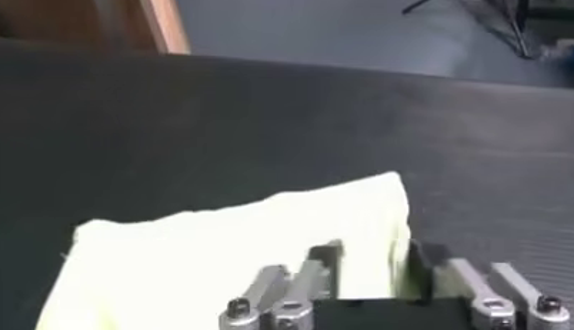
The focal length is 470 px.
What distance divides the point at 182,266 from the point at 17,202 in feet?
0.343

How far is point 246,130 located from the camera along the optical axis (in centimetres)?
31.0

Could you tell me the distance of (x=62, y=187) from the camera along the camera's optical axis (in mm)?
291

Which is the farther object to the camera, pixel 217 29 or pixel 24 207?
pixel 217 29

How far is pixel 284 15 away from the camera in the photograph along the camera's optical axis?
2.286 metres

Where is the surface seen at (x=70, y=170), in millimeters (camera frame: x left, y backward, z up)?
(128, -302, -3)

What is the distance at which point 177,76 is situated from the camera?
366mm

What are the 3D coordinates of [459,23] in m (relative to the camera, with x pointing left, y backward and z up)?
(-0.790, -2.045, 0.651)

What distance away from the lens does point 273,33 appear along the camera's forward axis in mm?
2159

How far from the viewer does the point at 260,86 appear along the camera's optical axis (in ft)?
1.133

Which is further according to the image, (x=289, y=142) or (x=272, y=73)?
(x=272, y=73)

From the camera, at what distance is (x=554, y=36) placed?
6.085 ft

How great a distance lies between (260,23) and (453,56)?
36.46 inches

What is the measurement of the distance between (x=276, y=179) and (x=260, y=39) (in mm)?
1938

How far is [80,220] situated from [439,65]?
1.759m

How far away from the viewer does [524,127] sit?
0.281m

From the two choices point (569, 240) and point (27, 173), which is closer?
point (569, 240)

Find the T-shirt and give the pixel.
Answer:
(210,273)
